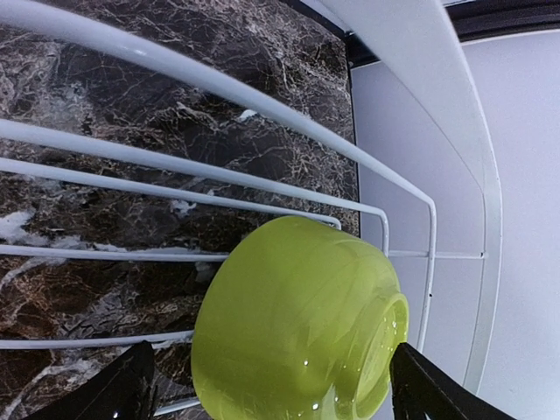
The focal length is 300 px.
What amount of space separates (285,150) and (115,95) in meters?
0.103

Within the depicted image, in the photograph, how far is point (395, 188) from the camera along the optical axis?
11.68 inches

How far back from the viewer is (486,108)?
22.3cm

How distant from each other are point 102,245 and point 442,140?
0.292m

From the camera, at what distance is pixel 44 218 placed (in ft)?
0.283

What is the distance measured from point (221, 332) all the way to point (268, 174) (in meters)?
0.097

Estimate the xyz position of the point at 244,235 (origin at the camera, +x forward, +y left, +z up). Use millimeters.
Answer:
(155, 14, -13)

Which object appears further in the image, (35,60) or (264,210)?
(264,210)

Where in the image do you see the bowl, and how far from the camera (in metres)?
(297,315), 0.090 metres

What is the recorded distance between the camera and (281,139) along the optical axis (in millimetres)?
176

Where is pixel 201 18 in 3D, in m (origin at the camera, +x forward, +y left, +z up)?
(0.132, 0.037, 0.101)

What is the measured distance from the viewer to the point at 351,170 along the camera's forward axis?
0.770 ft

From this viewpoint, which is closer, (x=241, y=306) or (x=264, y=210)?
(x=241, y=306)

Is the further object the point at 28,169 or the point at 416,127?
the point at 416,127

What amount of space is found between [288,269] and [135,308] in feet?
0.219

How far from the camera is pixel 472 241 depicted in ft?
0.797

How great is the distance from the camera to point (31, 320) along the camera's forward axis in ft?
0.263

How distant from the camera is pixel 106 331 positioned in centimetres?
10.2
